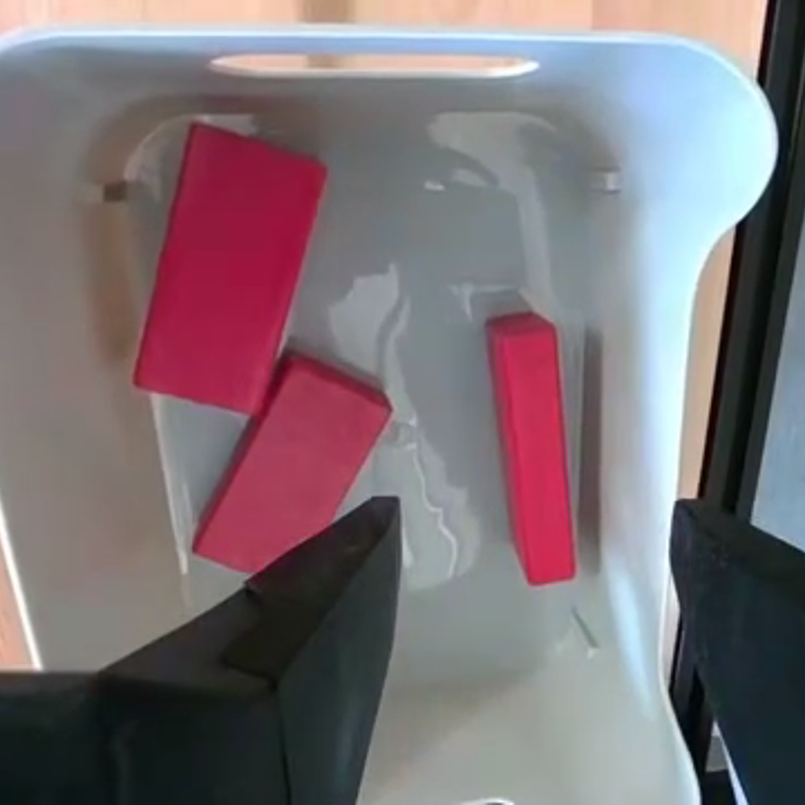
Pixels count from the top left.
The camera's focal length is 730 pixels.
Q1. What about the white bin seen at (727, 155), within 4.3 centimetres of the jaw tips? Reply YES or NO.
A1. NO

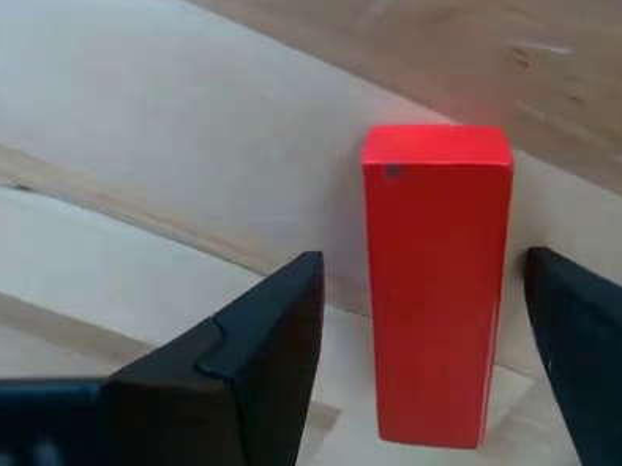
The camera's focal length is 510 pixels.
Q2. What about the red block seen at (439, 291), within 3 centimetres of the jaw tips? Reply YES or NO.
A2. YES

